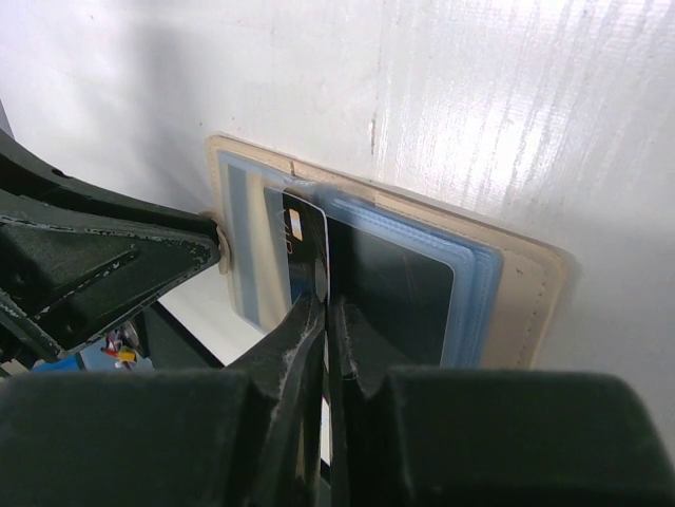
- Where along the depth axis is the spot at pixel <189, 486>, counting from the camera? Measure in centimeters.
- 2.9 centimeters
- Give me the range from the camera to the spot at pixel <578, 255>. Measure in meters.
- 0.100 meters
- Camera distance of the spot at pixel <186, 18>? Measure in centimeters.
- 17.9 centimeters
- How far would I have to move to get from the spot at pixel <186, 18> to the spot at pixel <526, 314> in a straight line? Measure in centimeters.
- 17.9 centimeters
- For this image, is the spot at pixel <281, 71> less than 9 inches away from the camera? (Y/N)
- Y
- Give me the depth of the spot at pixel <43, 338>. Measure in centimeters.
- 18.0 centimeters
